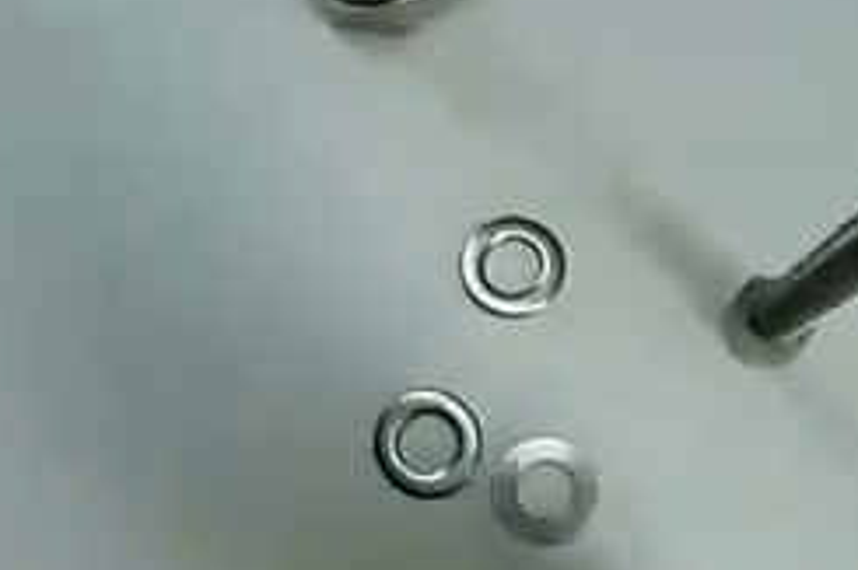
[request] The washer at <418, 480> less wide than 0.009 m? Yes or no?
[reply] No
